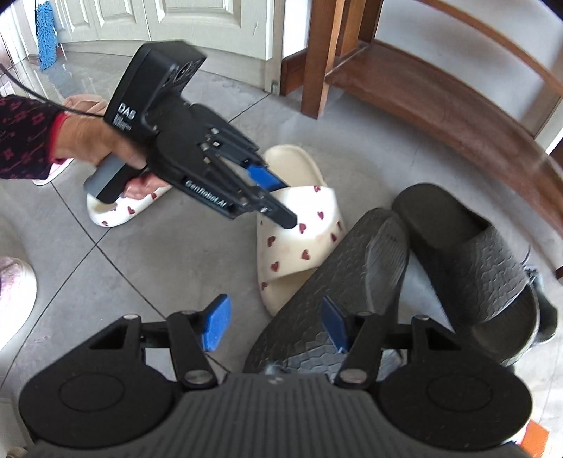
How much distance separates the camera from point column 138, row 330? No need to be exact.

0.08 metres

How much distance separates the camera from point column 144, row 271? No need to be exact.

0.29 metres

How much distance separates the camera from point column 94, row 76? No need to be exact.

0.47 metres

How much distance separates the camera from point column 120, row 404? No need to be exact.

0.04 metres

How much distance separates the camera from point column 503, row 230? No need to be exact.

0.35 metres

How much distance separates the camera from point column 332, row 327? No need to be exact.

0.11 metres

